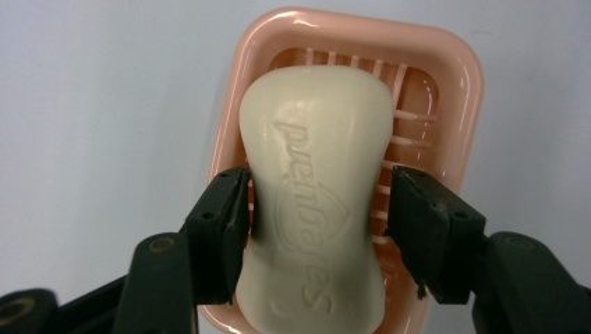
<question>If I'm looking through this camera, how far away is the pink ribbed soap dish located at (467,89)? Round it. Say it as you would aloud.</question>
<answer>Ten centimetres.</answer>
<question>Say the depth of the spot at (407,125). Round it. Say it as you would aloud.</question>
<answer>Twelve centimetres.</answer>
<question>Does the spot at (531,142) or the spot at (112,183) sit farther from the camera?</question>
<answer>The spot at (112,183).</answer>
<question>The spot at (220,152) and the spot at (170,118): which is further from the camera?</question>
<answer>The spot at (170,118).</answer>
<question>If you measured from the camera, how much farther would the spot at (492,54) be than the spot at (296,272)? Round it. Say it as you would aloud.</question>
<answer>Four centimetres.</answer>
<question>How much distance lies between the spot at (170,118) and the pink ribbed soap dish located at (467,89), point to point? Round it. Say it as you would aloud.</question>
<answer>Thirteen centimetres.</answer>
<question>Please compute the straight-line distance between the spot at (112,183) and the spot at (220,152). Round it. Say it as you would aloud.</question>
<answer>Eight centimetres.</answer>
